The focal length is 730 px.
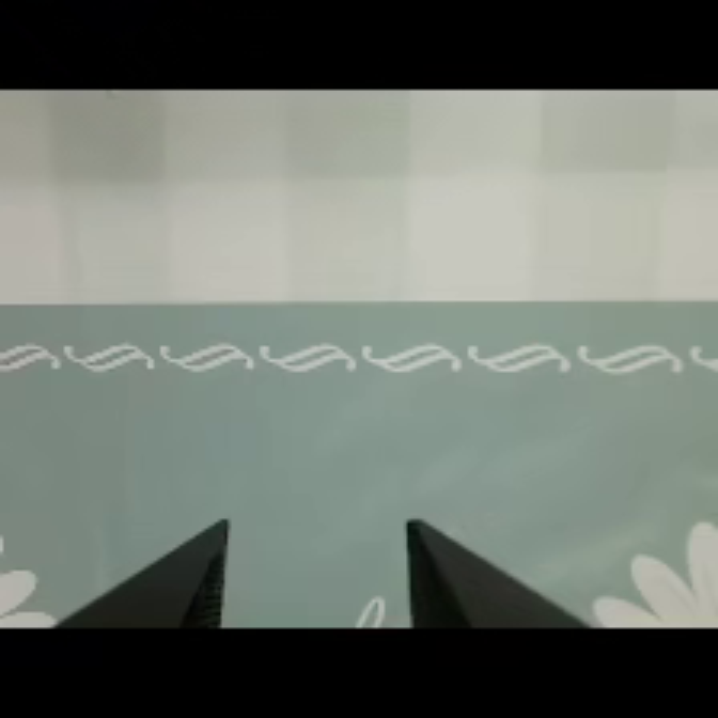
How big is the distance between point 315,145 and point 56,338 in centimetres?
11.6

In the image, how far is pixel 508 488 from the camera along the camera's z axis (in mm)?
258

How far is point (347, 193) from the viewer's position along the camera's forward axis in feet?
0.800

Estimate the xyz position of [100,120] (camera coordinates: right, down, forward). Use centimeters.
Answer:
(-7.1, -9.5, 24.9)

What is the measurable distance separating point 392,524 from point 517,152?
5.25 inches

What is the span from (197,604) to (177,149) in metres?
0.158

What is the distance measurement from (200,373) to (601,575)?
159 mm

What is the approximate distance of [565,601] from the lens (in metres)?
0.264

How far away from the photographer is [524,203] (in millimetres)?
237

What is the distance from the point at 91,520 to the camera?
0.932ft

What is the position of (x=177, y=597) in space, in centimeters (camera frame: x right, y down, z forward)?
(-2.6, 3.9, 14.4)

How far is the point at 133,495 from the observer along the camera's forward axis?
27.9 centimetres

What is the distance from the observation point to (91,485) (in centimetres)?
28.1

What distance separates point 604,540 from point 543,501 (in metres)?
0.025

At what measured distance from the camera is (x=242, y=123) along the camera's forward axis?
0.799ft

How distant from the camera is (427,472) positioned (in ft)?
0.855

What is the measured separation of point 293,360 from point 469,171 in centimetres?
8.6

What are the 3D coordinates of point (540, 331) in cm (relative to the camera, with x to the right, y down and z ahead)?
(7.6, -2.3, 24.4)
